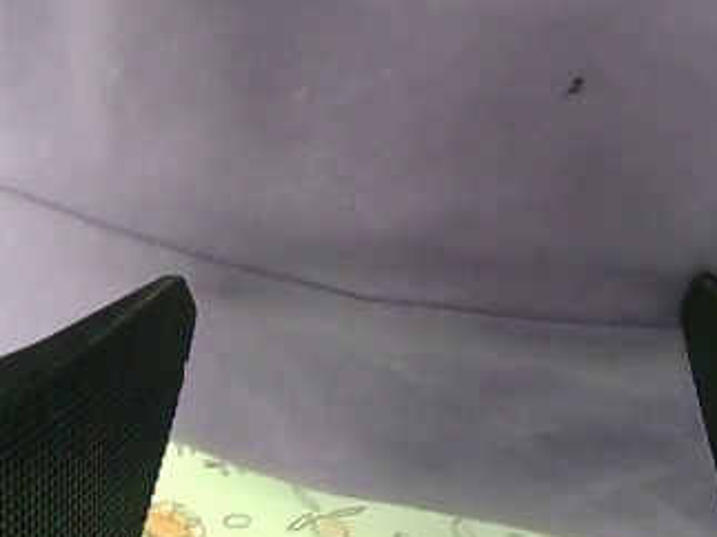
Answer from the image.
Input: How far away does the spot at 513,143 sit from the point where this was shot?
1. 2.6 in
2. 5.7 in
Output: 2.
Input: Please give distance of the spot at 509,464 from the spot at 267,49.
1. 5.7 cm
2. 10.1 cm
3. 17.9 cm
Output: 2.
